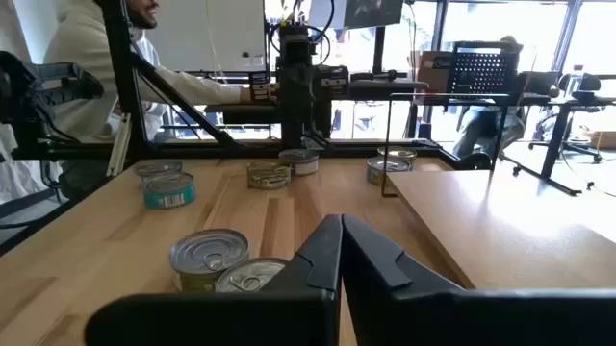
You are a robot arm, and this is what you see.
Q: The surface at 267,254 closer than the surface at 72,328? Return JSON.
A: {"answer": false}
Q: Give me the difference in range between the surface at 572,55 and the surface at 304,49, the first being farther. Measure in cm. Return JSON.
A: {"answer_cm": 281.8}
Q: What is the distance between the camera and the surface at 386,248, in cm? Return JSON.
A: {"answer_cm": 7.8}
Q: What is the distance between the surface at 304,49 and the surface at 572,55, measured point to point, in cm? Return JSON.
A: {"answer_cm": 414.3}
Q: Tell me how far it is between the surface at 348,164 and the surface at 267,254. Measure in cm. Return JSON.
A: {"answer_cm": 36.4}
